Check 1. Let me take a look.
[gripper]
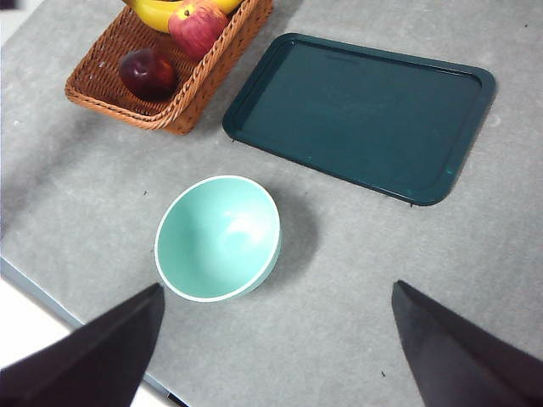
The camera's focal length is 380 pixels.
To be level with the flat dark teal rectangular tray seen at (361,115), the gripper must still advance 31.5 cm.
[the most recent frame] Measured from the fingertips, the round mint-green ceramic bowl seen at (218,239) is 27.7 cm away.
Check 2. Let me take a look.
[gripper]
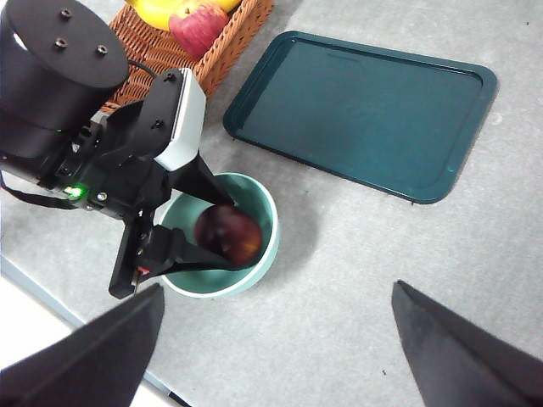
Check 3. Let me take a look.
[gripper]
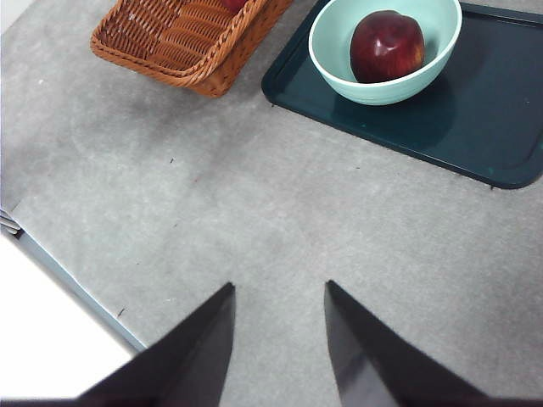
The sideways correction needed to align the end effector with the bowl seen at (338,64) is 5.6 cm to the right.
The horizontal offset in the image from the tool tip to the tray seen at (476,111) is 16.2 cm to the right.
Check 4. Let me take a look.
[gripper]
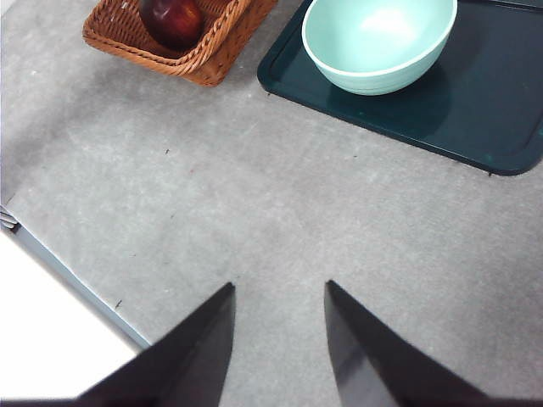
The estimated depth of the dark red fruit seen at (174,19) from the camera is 40.8 cm.
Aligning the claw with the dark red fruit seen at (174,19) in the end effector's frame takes 11.0 cm to the left and 10.6 cm up.
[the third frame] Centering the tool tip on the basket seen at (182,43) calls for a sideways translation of 11.6 cm to the left.
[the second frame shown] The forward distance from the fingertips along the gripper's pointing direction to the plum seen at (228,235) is 19.3 cm.
